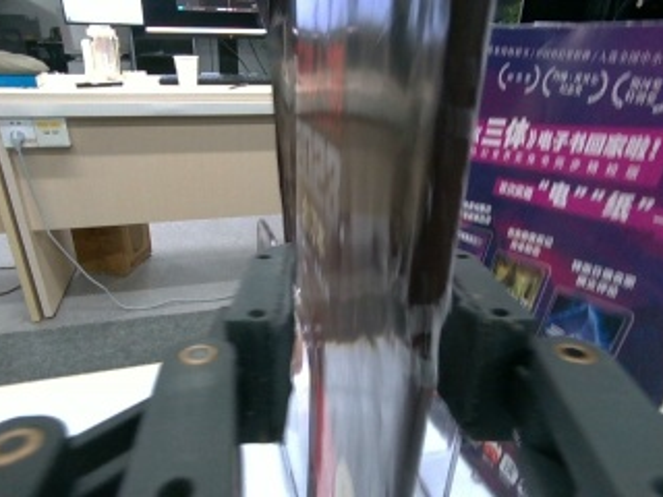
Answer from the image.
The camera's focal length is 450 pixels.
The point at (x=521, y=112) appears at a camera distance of 10 inches.
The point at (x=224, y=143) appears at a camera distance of 56 inches.
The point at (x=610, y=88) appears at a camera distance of 8 inches.
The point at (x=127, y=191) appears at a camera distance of 56 inches.
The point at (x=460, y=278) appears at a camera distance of 4 inches.
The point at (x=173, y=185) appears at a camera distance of 57 inches.
